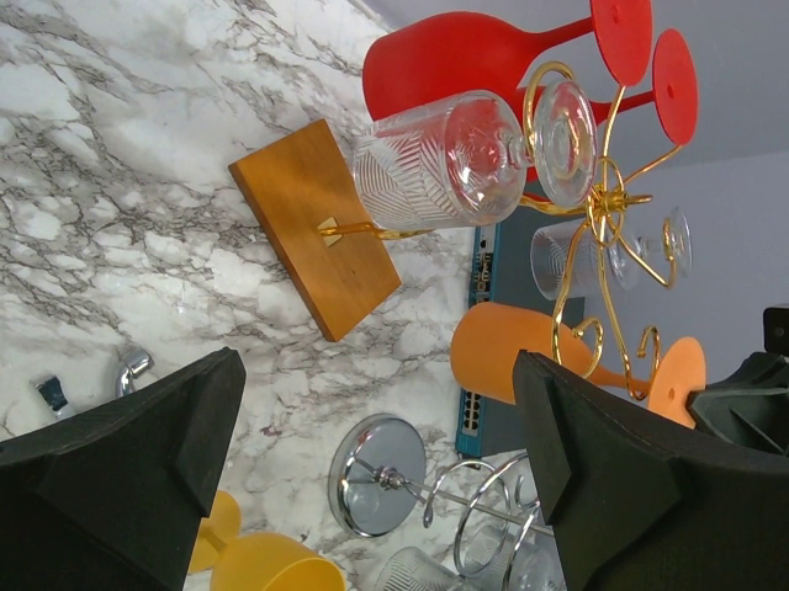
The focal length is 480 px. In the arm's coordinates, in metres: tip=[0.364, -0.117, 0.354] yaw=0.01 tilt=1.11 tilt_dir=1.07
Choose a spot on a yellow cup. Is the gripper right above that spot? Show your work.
Yellow cup: pixel (259, 560)
Going straight down, the gripper lands at: (95, 332)
Offset right in the image ≈ 0.071 m
Offset up in the image ≈ -0.159 m
Image right, in the arm's axes = (cos(yaw), sin(yaw)) = (cos(0.01), sin(0.01)) = (1.000, 0.010)
Image up, in the arm's axes = (-sin(yaw), cos(yaw)) = (-0.010, 1.000)
Move = offset right × image right + offset up × image up = 0.071 × (1.000, 0.010) + (-0.159) × (-0.010, 1.000) = (0.073, -0.158) m
Goal = tip + move = (0.364, -0.117) + (0.073, -0.158) = (0.437, -0.275) m
Length of the move = √(0.073² + (-0.158)²) = 0.174 m
Lined up (within 0.02 m)? 0.174 ≥ 0.02, so no
